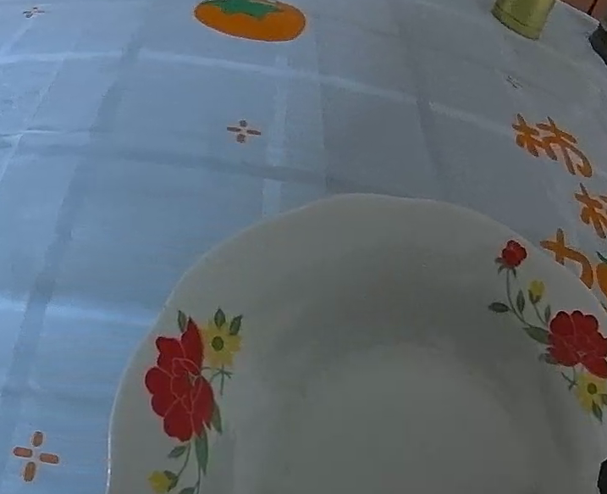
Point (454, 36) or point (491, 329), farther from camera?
point (454, 36)
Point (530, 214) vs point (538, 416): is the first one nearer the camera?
No
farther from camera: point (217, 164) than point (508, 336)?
Yes
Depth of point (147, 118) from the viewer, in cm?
30.9
